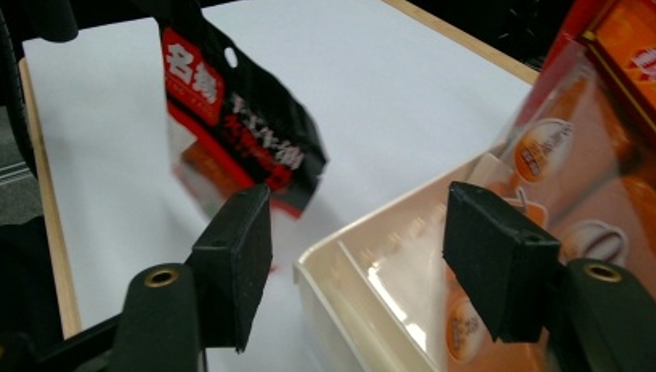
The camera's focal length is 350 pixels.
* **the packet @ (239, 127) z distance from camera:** 172 mm
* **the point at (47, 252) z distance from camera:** 306 mm
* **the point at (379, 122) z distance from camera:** 366 mm
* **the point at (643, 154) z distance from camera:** 125 mm
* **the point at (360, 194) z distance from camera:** 300 mm
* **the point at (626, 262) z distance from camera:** 116 mm
